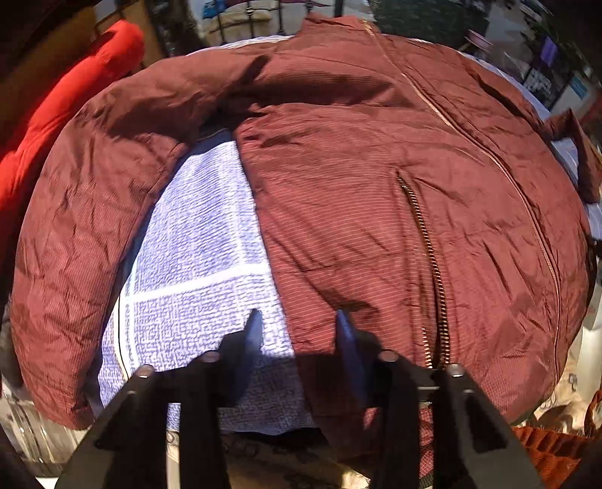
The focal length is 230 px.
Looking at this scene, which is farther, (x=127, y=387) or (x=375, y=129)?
(x=375, y=129)

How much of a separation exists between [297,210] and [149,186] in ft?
0.424

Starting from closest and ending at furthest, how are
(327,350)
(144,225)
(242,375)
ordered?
(242,375) → (327,350) → (144,225)

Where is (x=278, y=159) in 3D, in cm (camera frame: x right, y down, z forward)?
(-1.7, -7.3, 16.7)

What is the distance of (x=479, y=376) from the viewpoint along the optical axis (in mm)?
101

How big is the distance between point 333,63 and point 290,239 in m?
0.188

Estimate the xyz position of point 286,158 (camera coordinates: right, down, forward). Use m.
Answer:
(-0.010, -0.073, 0.166)

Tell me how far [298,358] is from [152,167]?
0.625 ft

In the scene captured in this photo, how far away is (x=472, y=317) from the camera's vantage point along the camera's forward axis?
0.368 ft

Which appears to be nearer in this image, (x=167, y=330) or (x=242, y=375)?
(x=242, y=375)

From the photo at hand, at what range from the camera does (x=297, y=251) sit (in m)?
0.138

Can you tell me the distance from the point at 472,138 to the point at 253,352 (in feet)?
0.940

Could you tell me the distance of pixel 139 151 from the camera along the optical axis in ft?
0.519

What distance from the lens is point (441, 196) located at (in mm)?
144

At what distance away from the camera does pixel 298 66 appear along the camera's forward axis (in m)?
0.164

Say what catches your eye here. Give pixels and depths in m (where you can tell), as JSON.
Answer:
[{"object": "red garment", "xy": [75, 90]}, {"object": "blue patterned bedspread", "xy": [196, 240], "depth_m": 0.160}]

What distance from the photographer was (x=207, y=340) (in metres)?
0.132

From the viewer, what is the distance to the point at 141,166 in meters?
0.157
